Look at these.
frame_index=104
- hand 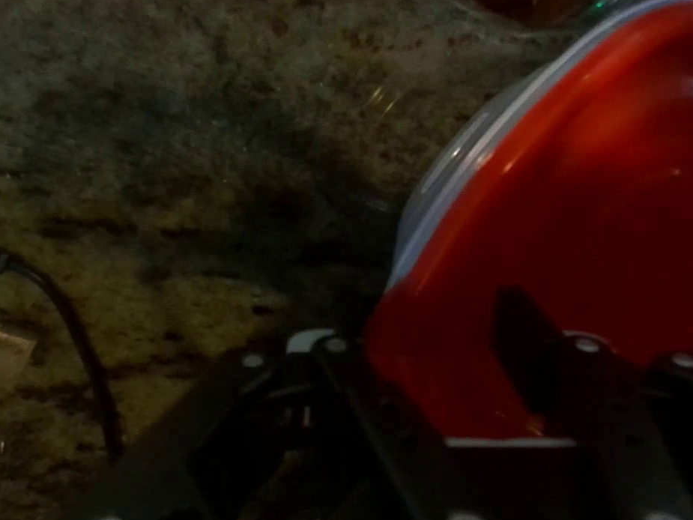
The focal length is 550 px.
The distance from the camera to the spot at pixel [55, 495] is 265 mm.
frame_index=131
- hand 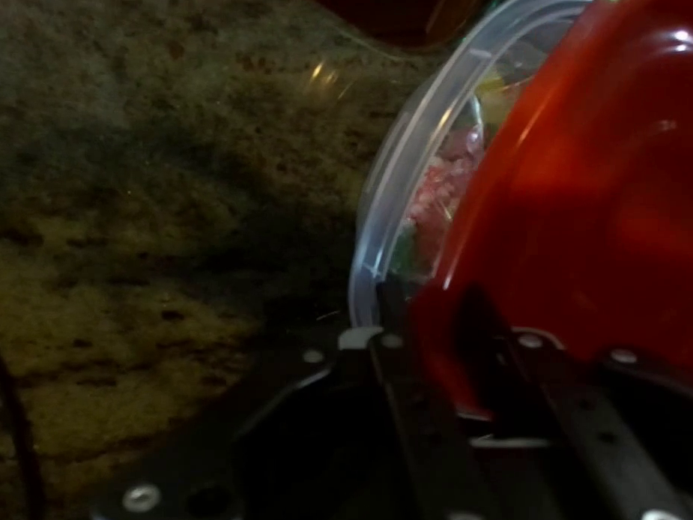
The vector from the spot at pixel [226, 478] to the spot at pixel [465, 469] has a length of 37 mm.
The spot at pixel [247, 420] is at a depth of 99 mm.
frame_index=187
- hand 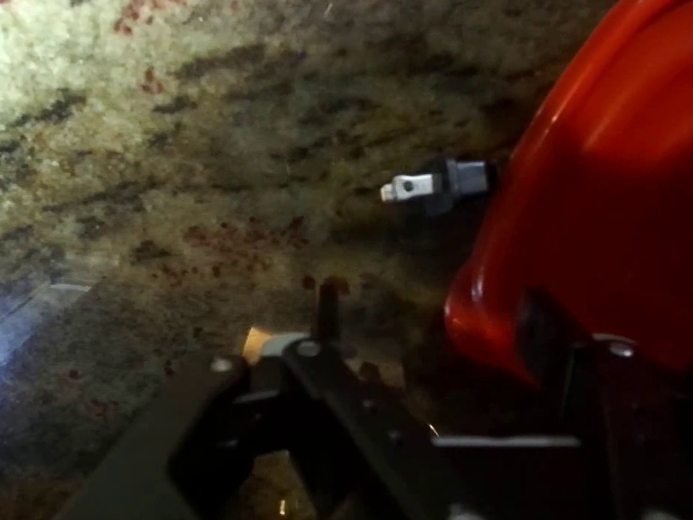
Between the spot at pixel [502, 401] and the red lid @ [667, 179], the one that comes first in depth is the red lid @ [667, 179].
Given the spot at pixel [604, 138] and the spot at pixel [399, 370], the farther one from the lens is the spot at pixel [399, 370].
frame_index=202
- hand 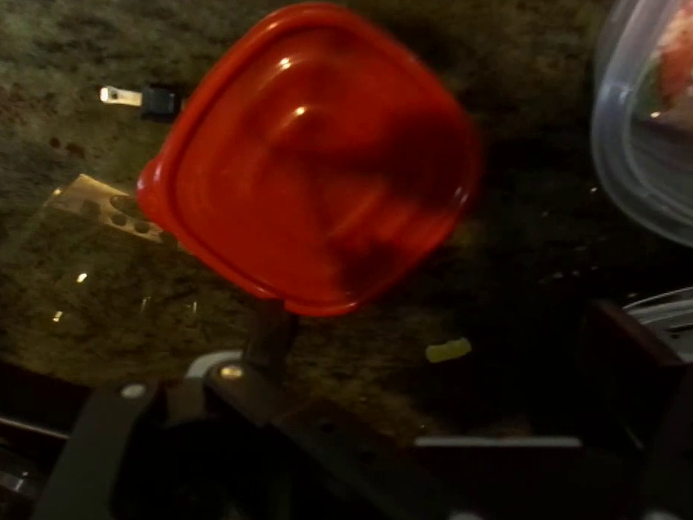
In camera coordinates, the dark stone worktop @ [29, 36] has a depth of 267 mm.
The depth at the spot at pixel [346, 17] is 252 mm.
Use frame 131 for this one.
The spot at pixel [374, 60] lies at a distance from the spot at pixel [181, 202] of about 110 mm.
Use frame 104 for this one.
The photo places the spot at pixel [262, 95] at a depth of 216 mm.
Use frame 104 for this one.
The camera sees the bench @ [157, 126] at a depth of 211 mm.
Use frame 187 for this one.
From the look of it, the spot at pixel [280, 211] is 206 mm from the camera.
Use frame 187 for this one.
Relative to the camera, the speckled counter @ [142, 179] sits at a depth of 202 mm.
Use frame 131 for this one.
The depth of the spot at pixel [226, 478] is 87 mm.
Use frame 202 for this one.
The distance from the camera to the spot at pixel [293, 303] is 335 mm.
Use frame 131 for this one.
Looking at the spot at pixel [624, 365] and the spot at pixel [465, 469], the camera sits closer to the spot at pixel [465, 469].
